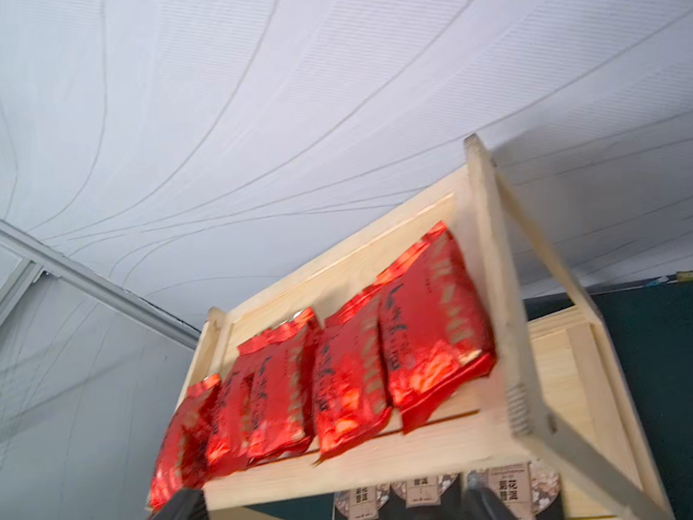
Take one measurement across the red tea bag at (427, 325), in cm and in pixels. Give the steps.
Actual size ~ 5.0 cm
Opposite edges: (382, 342), (481, 306)
Size in the image = sqrt((481 - 382)**2 + (342 - 306)**2) = 105 px
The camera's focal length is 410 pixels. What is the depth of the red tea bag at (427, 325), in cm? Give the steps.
Distance = focal length * actual size / size in the image = 410 * 5.0 / 105 = 19.5 cm
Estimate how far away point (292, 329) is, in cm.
28.8
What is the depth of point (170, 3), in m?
0.29
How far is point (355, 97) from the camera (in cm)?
32.1
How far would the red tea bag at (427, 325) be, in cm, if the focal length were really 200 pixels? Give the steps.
Distance = focal length * actual size / size in the image = 200 * 5.0 / 105 = 9.5 cm
